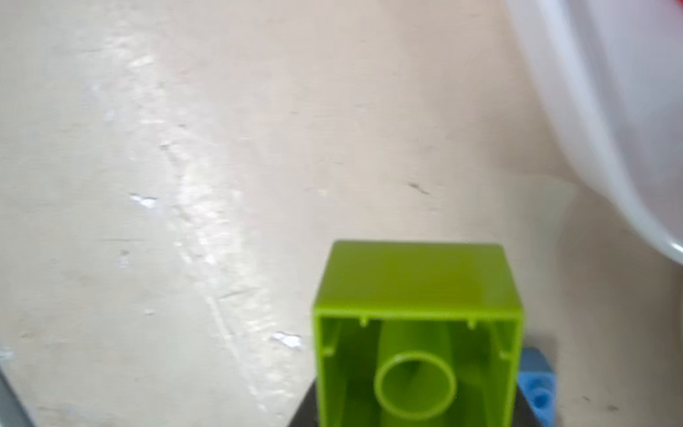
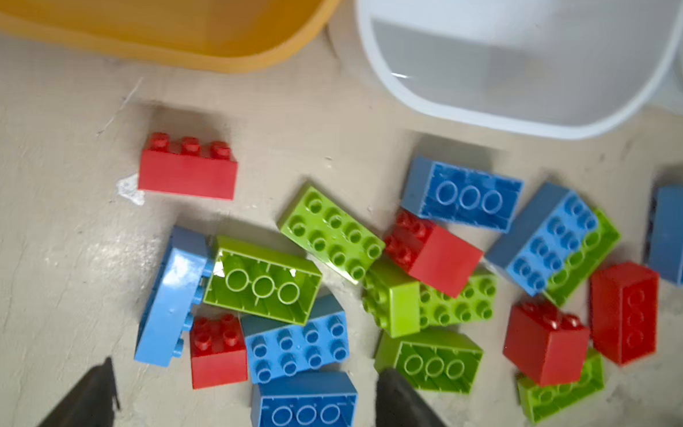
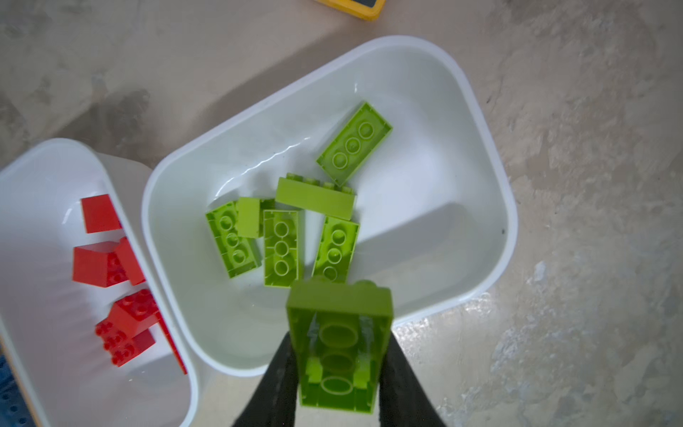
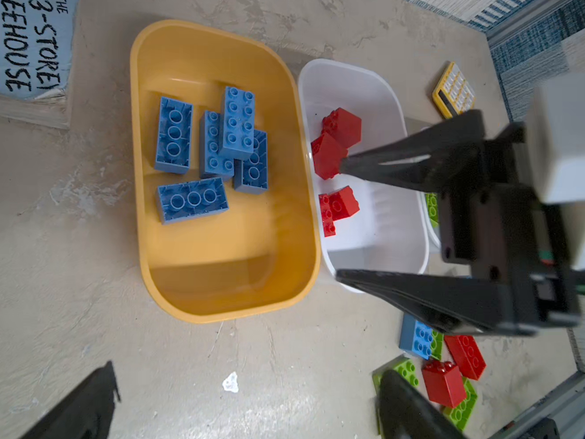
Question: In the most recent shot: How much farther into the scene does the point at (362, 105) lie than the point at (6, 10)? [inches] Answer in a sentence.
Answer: The depth gap between the point at (6, 10) and the farther point at (362, 105) is 8.5 inches.

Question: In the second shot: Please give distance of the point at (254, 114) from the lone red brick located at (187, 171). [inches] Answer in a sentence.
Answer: The segment joining the point at (254, 114) and the lone red brick located at (187, 171) has a length of 2.2 inches.

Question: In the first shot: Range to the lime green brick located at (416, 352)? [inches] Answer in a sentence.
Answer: Measured from the camera, the lime green brick located at (416, 352) is 2.8 inches away.

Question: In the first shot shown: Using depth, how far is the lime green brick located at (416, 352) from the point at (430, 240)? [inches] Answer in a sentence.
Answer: Between the lime green brick located at (416, 352) and the point at (430, 240), the distance is 4.9 inches.

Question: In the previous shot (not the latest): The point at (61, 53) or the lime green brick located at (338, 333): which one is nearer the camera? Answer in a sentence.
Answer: For the point at (61, 53) versus the lime green brick located at (338, 333), closer to the camera is the lime green brick located at (338, 333).

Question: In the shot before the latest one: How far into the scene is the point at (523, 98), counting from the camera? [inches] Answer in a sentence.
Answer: In camera coordinates, the point at (523, 98) has a depth of 7.7 inches.

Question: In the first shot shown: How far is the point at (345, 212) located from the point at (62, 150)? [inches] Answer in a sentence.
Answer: The distance from the point at (345, 212) to the point at (62, 150) is 4.5 inches.

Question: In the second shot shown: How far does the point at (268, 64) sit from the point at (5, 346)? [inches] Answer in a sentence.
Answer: Taking depth into account, the point at (5, 346) and the point at (268, 64) are 8.5 inches apart.

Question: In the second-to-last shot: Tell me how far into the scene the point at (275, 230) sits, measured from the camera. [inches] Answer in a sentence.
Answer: The point at (275, 230) lies at roughly 8.1 inches from the camera.

